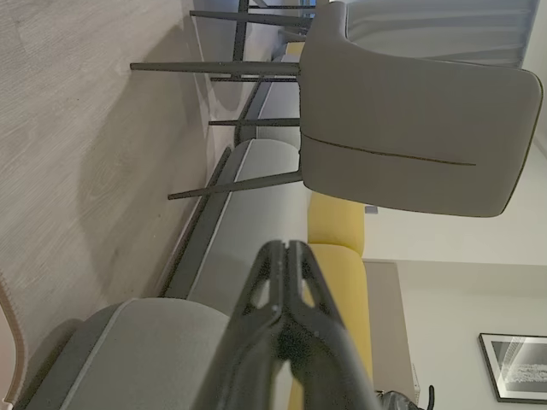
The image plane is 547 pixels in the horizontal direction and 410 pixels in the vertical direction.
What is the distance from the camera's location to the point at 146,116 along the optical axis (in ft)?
3.555

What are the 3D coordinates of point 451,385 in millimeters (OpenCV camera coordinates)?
(956, 971, 2186)

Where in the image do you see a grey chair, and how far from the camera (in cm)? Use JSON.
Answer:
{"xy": [417, 136], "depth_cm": 94.5}

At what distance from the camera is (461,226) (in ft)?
9.363

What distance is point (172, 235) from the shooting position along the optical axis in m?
1.271

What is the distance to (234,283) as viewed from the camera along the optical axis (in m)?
1.135

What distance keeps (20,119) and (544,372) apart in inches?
104.67

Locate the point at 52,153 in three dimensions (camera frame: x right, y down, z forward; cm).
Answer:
(-38.6, -9.2, 74.2)

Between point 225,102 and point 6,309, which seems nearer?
point 6,309

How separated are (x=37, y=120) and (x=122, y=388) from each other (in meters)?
0.452

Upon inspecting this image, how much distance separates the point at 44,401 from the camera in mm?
617

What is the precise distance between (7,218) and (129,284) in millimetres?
414

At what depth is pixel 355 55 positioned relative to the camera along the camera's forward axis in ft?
3.085

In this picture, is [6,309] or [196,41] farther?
[196,41]

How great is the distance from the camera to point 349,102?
38.50 inches

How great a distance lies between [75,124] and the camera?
806 millimetres

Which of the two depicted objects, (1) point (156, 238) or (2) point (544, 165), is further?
(2) point (544, 165)

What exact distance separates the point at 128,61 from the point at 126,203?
336 millimetres
